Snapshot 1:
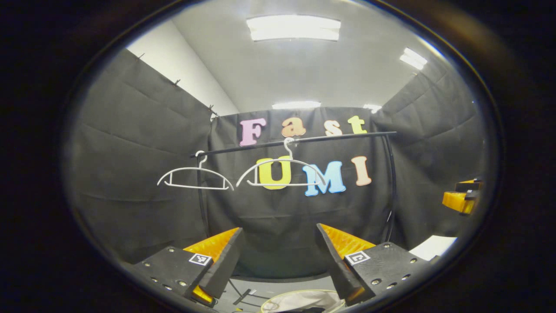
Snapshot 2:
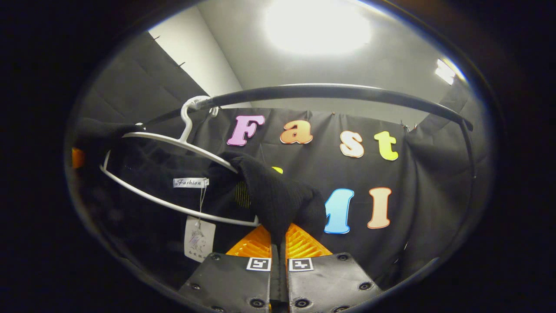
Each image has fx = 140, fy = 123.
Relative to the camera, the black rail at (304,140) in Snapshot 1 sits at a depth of 54.4cm.
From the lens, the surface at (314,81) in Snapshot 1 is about 228.3cm away.
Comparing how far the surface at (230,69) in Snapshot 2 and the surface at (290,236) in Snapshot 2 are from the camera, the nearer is the surface at (290,236) in Snapshot 2.
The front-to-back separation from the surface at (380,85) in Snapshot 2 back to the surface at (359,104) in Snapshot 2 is 55.6cm.
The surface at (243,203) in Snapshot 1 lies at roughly 106.7cm from the camera.
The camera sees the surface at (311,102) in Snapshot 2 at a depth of 236.7cm.
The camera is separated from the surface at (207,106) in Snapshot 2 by 16.6cm.
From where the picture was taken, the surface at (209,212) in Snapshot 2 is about 14.7cm away.
